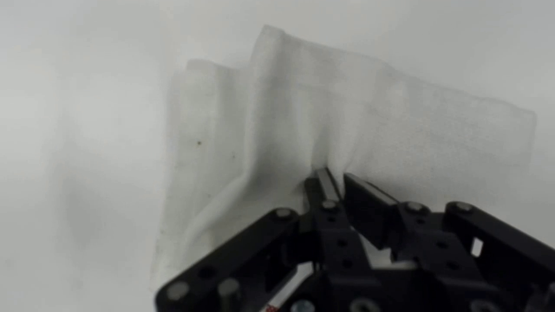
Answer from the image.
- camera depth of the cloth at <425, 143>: 6.3 inches.
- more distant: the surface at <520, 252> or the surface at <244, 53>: The surface at <244, 53>.
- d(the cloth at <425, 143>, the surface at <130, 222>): 6.9 inches.
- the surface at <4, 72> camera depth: 7.7 inches.
